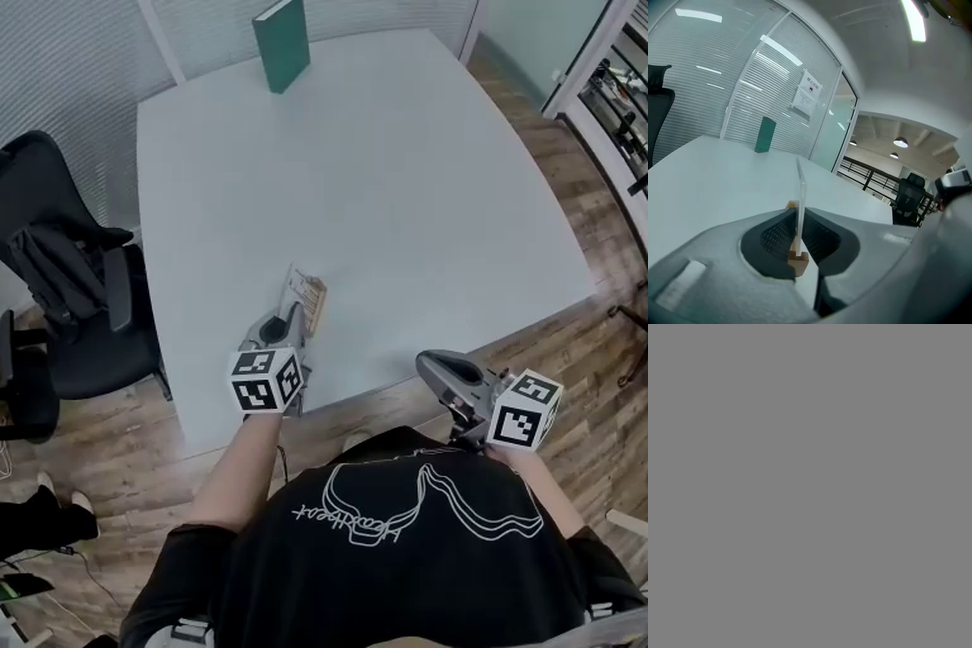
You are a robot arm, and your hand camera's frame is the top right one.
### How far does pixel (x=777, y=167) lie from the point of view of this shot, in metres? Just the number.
0.509

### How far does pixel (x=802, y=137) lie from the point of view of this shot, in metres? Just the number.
1.174

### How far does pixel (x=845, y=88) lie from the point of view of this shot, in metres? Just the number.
1.507

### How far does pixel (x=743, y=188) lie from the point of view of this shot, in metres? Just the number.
0.232

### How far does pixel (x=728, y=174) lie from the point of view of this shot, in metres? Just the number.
0.248

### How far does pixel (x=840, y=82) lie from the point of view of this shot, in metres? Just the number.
1.345

